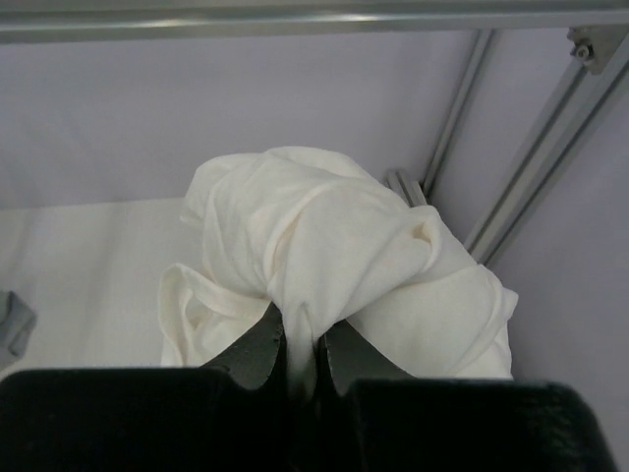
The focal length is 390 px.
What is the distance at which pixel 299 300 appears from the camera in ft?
0.36

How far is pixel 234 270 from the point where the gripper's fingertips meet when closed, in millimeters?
29

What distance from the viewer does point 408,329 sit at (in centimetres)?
13.7

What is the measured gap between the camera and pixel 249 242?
5.37 inches

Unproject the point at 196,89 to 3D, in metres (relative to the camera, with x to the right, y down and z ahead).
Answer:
(-0.193, -0.244, 0.626)

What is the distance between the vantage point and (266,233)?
130 mm

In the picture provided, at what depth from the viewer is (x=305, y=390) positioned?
9.2cm

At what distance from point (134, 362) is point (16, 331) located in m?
0.19

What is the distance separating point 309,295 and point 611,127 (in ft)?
1.51

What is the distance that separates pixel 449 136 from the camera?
2.445 ft

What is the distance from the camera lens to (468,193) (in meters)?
0.71

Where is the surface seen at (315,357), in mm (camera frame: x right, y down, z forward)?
(0, 25, 82)

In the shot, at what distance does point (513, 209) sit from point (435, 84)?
0.33 m

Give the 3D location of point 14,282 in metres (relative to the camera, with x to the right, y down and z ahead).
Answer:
(-0.531, 0.077, 0.672)

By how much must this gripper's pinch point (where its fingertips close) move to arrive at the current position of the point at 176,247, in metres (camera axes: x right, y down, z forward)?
(-0.260, -0.005, 0.585)

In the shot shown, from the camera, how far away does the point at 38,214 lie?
30.15 inches

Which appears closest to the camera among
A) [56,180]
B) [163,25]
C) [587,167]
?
[163,25]

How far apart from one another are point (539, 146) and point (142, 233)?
0.68 metres

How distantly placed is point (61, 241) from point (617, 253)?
0.88 metres

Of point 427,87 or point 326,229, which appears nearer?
point 326,229

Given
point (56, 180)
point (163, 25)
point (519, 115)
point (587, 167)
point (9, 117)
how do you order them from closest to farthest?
1. point (163, 25)
2. point (587, 167)
3. point (519, 115)
4. point (9, 117)
5. point (56, 180)

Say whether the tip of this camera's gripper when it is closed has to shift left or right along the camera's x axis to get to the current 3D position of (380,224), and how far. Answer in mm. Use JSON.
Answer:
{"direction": "right", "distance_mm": 26}

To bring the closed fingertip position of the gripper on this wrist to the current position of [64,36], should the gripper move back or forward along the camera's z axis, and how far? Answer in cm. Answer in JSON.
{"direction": "forward", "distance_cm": 10.2}

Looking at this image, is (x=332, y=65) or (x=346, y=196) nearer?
(x=346, y=196)

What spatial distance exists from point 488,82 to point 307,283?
641mm

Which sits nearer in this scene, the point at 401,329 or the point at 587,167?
the point at 401,329

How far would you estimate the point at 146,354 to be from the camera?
23.88 inches
